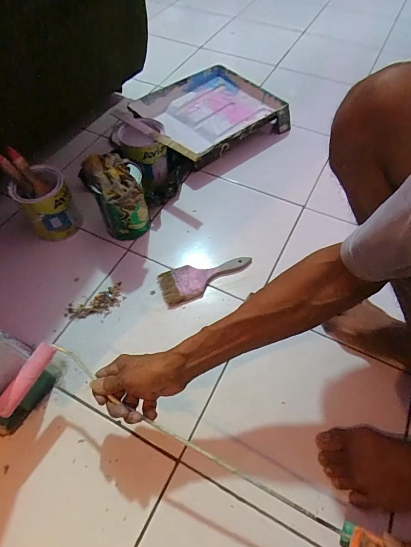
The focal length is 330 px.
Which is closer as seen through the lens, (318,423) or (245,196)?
(318,423)

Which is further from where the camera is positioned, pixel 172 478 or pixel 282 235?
pixel 282 235

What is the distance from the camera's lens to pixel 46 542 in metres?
0.450

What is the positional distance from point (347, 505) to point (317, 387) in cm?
16.7

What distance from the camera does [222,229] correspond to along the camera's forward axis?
759 mm

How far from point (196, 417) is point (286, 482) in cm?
16.2

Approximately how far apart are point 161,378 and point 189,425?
155mm

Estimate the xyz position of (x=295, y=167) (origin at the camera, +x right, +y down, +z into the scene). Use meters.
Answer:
(0.276, -0.322, 1.012)

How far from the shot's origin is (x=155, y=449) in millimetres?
509

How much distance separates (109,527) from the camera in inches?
18.11

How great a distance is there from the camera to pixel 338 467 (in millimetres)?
488

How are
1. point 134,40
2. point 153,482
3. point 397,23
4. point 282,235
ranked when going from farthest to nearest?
1. point 397,23
2. point 134,40
3. point 282,235
4. point 153,482

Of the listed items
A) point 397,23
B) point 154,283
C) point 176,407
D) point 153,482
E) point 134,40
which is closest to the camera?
point 153,482

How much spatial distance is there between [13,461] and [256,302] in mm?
439

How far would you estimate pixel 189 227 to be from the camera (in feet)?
2.473

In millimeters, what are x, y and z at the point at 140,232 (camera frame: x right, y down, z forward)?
(-143, -90, 726)

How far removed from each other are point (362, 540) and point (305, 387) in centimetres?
22.5

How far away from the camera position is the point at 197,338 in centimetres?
42.5

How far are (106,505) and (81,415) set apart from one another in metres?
0.134

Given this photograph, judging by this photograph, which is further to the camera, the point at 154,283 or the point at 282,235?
the point at 282,235

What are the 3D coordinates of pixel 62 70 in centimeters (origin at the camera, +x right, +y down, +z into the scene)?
(-38.5, -54.4, 89.1)

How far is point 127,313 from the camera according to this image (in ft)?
2.102

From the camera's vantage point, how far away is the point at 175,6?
1571 mm
